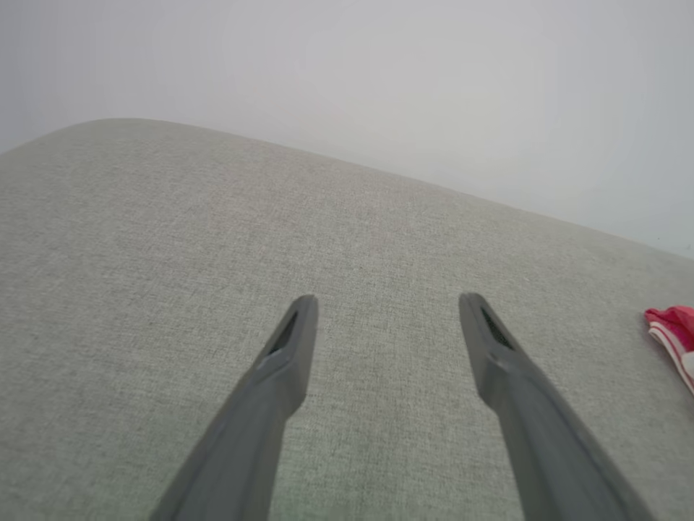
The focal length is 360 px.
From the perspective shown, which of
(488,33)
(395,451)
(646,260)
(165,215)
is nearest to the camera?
(395,451)

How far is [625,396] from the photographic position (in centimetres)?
18.8

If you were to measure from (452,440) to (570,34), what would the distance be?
0.499m

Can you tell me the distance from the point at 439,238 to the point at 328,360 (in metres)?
0.145

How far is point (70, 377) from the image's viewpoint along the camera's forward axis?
0.524 ft

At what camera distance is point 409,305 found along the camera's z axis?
0.216 metres

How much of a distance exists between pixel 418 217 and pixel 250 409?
253 mm

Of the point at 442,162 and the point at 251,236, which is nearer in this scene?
the point at 251,236

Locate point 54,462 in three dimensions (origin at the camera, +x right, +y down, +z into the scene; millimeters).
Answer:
(-104, 72, 136)

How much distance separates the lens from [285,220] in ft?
0.871

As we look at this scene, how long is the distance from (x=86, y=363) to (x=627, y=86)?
24.71 inches

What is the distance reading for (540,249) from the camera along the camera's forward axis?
297mm

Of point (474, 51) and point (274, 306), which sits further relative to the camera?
point (474, 51)

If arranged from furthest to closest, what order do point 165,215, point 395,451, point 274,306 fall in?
point 165,215 > point 274,306 > point 395,451

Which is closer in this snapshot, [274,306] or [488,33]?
[274,306]

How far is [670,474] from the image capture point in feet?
0.518

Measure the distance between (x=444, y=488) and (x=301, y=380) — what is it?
0.102 meters

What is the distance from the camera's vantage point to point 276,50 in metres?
0.472

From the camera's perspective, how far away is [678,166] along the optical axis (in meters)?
0.488

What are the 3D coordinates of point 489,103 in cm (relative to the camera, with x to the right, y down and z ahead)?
(19.9, -22.1, 47.6)

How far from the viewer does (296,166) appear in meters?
0.350

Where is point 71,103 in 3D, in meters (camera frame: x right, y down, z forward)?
(-0.396, -0.227, 0.542)
